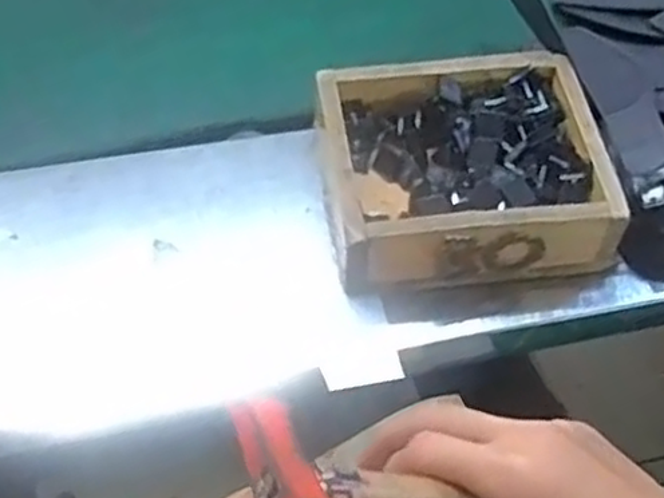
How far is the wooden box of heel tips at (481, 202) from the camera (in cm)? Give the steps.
Endpoints: (321, 176), (619, 176)
Physical size: about 20.3 cm
Size in pixels = 619 - 321 = 298 px
Focal length: about 860 px
Depth = focal length * physical size / size in pixels = 860 * 20.3 / 298 = 58.6 cm
